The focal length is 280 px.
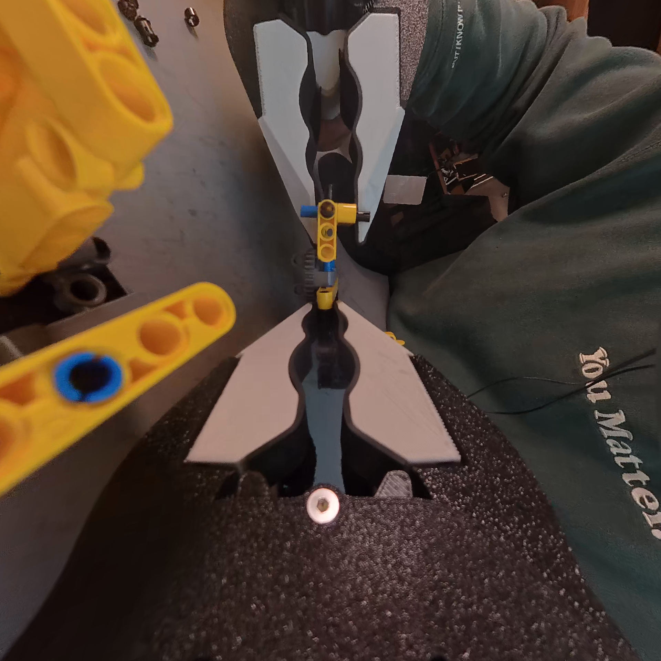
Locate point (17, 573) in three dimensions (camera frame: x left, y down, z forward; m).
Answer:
(0.071, 0.055, 0.063)

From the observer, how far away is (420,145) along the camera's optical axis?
317.0cm

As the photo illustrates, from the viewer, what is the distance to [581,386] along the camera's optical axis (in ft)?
0.654

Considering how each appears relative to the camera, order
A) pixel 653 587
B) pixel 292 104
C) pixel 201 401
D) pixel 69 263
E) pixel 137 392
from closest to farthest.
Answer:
pixel 137 392 → pixel 69 263 → pixel 201 401 → pixel 292 104 → pixel 653 587

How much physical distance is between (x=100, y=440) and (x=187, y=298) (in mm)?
73

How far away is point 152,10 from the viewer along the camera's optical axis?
0.147 metres

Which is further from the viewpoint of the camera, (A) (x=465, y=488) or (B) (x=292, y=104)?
(B) (x=292, y=104)

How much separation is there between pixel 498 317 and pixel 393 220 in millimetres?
1878

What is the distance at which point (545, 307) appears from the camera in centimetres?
23.0

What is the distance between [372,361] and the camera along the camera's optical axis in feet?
0.308

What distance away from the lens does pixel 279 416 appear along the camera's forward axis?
74 mm

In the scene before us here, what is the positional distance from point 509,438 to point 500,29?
1.164 ft

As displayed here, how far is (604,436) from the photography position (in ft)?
0.611

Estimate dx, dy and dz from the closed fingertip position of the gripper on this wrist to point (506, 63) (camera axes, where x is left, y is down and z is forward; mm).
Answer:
(-168, -240, 112)

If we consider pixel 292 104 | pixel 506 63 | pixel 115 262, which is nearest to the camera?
pixel 115 262

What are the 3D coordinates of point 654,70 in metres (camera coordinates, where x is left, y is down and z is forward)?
(-0.286, -0.229, 0.245)

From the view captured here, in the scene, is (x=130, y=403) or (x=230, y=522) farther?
(x=130, y=403)

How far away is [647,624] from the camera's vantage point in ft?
0.523

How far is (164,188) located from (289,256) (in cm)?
8.5

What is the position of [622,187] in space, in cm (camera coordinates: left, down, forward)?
(-24.0, -11.8, 22.8)

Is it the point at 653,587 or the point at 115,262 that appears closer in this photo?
the point at 115,262

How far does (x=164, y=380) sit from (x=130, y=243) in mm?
53

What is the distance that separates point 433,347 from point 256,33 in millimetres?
263

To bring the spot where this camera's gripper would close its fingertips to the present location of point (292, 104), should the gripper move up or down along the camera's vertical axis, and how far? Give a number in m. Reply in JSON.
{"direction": "up", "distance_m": 0.091}

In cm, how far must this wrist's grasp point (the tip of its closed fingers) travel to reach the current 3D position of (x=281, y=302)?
3.6

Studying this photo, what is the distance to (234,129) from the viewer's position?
0.179 meters

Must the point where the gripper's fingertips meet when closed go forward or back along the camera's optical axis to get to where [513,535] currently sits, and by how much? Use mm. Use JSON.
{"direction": "back", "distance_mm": 101}
